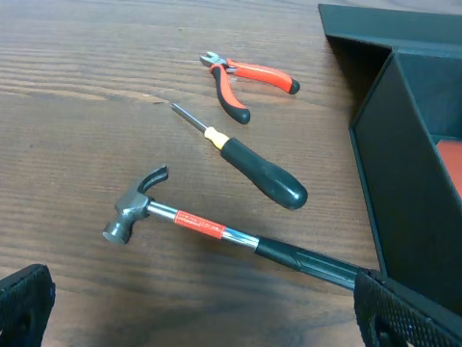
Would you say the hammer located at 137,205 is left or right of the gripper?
left

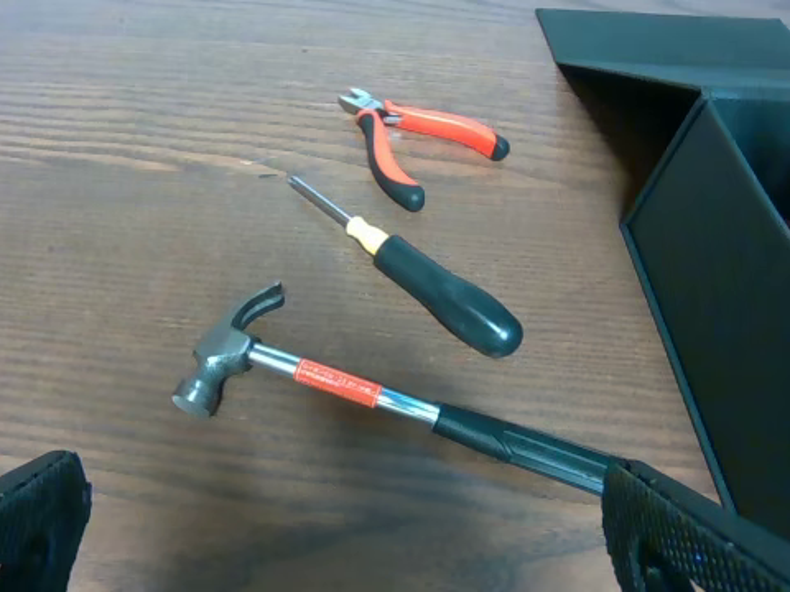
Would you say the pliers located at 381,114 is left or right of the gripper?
right

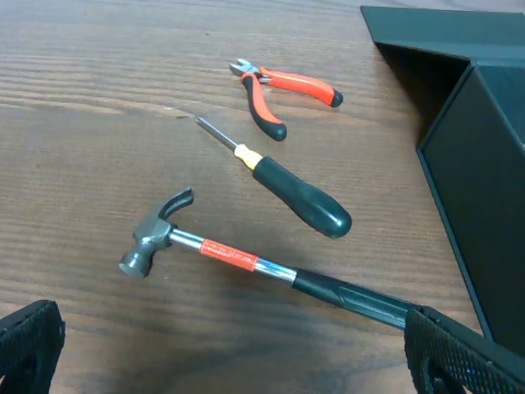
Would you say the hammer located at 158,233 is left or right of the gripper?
left

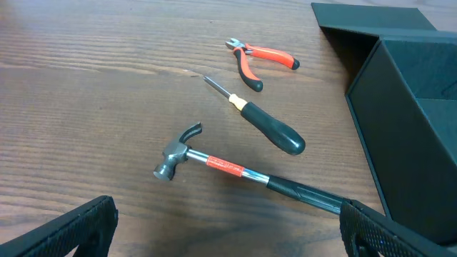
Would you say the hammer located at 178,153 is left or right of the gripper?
left

